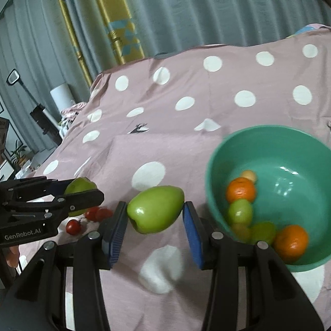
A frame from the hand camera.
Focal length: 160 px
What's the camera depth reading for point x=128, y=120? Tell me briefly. About 53.4 centimeters.
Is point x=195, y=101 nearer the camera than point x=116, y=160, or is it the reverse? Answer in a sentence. The nearer one is point x=116, y=160.
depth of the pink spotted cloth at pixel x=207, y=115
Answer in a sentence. It's roughly 41.6 centimeters from the lens.
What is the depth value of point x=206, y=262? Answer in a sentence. I'd estimate 6.3 centimeters.
